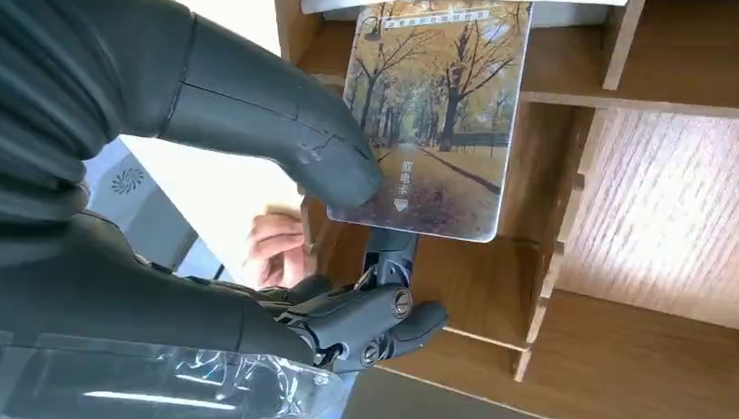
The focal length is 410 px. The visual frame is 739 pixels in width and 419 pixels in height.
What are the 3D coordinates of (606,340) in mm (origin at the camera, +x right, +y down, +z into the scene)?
(115, 63, 195)

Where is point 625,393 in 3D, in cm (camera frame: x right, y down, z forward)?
(11.4, 8.2, 17.9)

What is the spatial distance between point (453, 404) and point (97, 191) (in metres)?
1.159

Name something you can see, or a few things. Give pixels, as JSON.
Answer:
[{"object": "wooden divided box", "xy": [659, 202]}, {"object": "card", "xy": [443, 99]}]

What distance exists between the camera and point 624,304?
0.206 meters

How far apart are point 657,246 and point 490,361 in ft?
0.297

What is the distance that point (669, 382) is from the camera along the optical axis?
0.181 meters

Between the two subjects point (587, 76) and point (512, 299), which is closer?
point (587, 76)

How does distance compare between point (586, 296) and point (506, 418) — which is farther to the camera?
point (506, 418)

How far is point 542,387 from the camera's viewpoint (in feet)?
0.596

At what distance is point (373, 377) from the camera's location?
12.13 inches

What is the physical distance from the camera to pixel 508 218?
0.652 ft

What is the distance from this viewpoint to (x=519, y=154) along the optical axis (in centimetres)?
17.7

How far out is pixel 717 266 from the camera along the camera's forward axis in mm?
175

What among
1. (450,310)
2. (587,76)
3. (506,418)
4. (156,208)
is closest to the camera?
(587,76)

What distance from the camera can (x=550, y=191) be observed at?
0.593 ft

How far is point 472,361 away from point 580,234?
7.8cm

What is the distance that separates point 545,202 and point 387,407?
7.68 inches
